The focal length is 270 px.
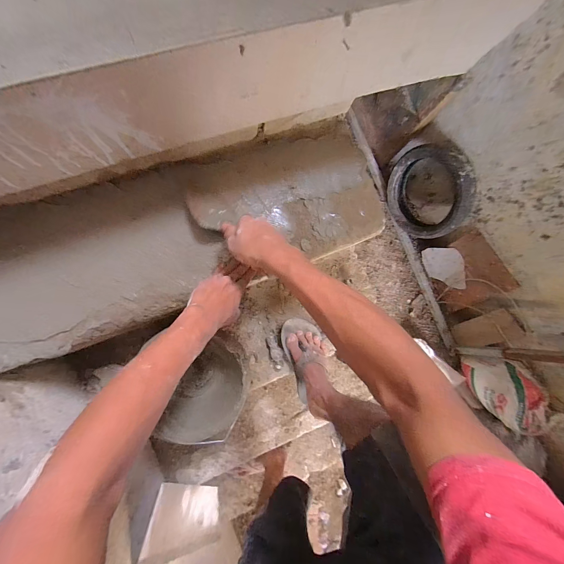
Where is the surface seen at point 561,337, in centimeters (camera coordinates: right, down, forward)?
(119.0, 23.7, 115.3)

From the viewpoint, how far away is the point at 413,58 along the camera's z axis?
20.09 inches

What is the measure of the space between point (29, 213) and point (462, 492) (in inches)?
32.91

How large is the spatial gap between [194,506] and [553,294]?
1652mm

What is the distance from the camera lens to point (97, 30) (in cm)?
31.7

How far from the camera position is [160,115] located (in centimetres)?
42.5

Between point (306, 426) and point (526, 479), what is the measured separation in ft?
2.986

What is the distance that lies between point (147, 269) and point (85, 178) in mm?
194

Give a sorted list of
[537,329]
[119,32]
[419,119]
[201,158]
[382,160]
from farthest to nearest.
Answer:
[382,160] → [419,119] → [537,329] → [201,158] → [119,32]

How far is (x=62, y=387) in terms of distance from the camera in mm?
622

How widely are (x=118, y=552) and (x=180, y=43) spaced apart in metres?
0.995

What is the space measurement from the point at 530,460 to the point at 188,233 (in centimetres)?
211.3

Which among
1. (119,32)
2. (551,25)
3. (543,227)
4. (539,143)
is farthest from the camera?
(543,227)

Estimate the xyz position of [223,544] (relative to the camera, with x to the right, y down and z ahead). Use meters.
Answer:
(-0.245, 1.101, 1.133)

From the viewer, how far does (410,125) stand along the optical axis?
1.437 meters

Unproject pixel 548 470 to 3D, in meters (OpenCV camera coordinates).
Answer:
(1.399, 0.989, 1.419)

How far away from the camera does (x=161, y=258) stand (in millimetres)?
545

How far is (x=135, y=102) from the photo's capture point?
0.381 m

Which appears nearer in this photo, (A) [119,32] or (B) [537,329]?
(A) [119,32]

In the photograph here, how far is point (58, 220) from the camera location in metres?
0.618

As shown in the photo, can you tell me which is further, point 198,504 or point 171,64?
point 198,504

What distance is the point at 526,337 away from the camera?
128.9 cm

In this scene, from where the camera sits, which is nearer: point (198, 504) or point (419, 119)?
point (198, 504)
